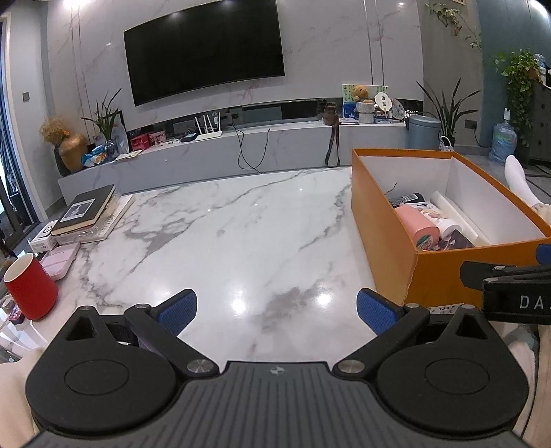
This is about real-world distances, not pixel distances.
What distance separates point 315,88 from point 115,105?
5.550ft

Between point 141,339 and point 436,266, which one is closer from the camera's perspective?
point 141,339

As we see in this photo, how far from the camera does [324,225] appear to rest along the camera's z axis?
17.20 inches

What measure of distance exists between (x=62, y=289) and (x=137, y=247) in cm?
17.9

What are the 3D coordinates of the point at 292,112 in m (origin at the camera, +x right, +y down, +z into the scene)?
(0.128, -0.910, 1.859)

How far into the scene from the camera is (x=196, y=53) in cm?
148.7

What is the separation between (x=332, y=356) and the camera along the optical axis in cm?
23.1

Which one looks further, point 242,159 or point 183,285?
point 242,159

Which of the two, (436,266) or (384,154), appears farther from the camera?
(384,154)

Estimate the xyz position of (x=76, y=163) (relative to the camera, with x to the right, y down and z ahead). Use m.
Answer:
(-1.840, -0.608, 1.783)

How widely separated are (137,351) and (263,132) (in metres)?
1.77

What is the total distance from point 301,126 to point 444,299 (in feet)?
5.61

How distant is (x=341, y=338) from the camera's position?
24.9 centimetres

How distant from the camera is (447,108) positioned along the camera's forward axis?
1643 mm

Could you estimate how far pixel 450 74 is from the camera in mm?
1567

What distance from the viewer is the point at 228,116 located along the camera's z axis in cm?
184.4

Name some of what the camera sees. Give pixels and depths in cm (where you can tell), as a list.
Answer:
- pink case (60, 258): 40.2 cm
- red mug (29, 288)

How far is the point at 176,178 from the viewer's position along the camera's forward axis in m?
1.85
